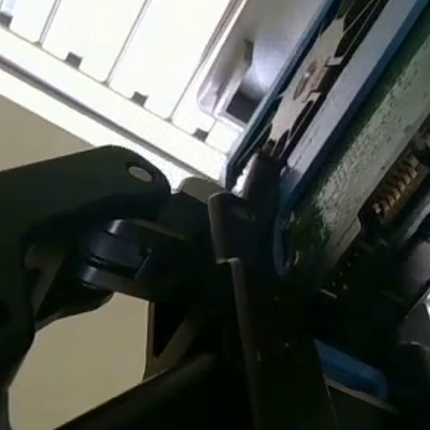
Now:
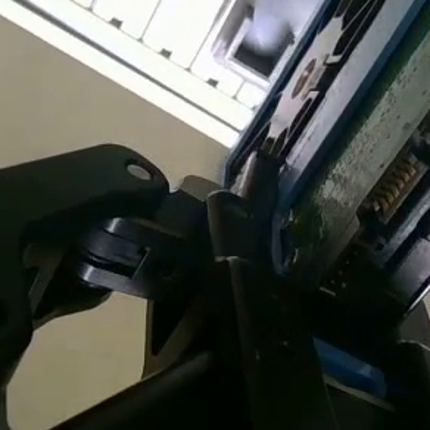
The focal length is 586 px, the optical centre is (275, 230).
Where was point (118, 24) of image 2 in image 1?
[76, 61]
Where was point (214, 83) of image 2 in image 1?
[202, 135]
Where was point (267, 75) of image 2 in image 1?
hidden
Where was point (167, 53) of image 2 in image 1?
[140, 99]
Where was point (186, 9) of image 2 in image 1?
[164, 44]
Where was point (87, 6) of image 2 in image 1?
[35, 40]
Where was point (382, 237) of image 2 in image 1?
moved
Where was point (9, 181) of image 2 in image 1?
on the gripper
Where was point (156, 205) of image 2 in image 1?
on the gripper
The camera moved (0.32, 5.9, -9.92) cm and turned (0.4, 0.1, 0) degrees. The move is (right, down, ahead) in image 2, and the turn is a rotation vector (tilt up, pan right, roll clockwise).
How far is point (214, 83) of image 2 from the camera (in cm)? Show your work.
Same point in image 1: (202, 135)
Lens distortion: small
Without the rotation = (202, 135) rotated by (-0.4, -0.1, 0) degrees = (201, 139)
Parallax in y = 139 - 83 = 56 px
Pixels from centre = 139 - 230 = -91 px
Depth = (focal length * move down - pixels from centre * move ahead) / parallax = (586 * 5.9 - (-91) * (-9.92)) / 56 = (3457.4 - 902.72) / 56 = 2554.68 / 56 = 45.6 cm
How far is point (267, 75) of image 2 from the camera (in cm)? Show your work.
Same point in image 1: hidden, so can't triangulate
Depth by eye: about 42.0 cm
